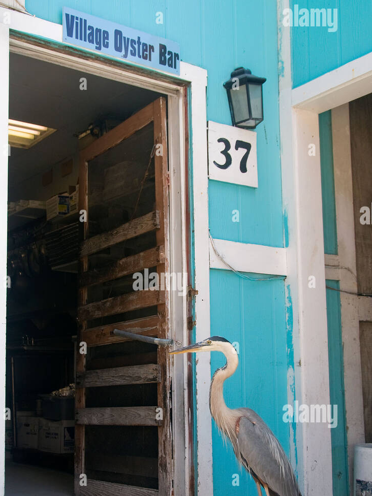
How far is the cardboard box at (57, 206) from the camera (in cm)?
669.9
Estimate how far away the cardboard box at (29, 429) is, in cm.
704.3
